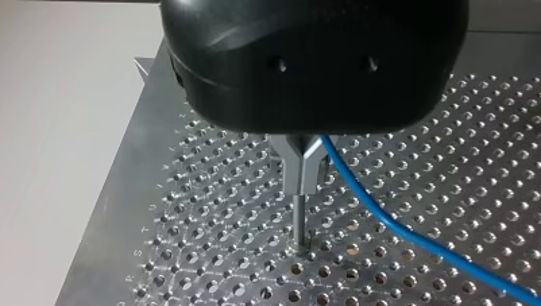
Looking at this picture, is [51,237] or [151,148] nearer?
[51,237]

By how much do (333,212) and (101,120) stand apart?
0.248 metres

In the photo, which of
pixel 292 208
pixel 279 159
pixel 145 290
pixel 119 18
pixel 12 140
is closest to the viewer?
pixel 145 290

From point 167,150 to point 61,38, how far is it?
0.262 metres

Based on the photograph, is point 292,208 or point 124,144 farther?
point 124,144

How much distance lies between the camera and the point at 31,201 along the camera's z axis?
35.4cm

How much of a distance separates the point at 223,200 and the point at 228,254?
0.048 metres

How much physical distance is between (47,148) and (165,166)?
12.1 centimetres

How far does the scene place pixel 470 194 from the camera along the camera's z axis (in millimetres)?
328

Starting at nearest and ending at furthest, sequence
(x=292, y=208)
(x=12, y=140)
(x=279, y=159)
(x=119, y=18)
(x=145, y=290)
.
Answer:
(x=145, y=290) → (x=292, y=208) → (x=279, y=159) → (x=12, y=140) → (x=119, y=18)

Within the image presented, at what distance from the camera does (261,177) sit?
1.146 feet

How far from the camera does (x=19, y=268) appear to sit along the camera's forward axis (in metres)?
0.319

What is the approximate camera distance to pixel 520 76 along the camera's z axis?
399 millimetres

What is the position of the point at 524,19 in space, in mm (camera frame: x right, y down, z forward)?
(273, -144, 446)

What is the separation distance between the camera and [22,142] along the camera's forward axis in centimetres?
39.6

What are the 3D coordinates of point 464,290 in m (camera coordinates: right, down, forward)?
(0.136, 0.096, 0.286)

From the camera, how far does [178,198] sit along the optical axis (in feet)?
1.121

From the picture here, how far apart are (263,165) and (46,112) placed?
23.9cm

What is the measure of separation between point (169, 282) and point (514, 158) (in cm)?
29.7

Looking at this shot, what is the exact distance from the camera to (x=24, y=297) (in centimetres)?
30.5

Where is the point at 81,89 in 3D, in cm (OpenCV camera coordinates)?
(-20.3, -6.8, 44.4)

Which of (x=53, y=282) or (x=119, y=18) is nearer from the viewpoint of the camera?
(x=53, y=282)

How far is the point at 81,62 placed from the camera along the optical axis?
48.0 cm
